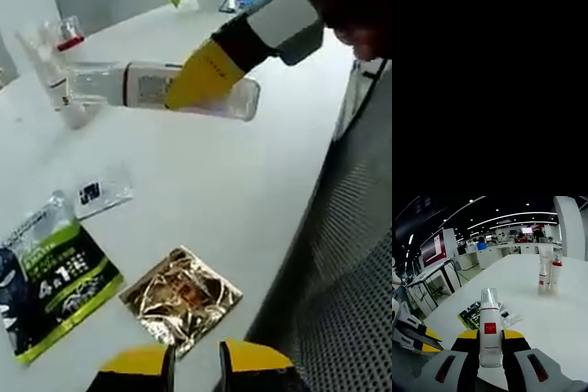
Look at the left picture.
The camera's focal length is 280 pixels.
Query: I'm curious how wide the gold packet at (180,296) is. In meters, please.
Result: 0.062 meters
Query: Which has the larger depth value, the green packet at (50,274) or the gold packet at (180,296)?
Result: the green packet
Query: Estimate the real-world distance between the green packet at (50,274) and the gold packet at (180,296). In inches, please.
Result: 4.7 inches
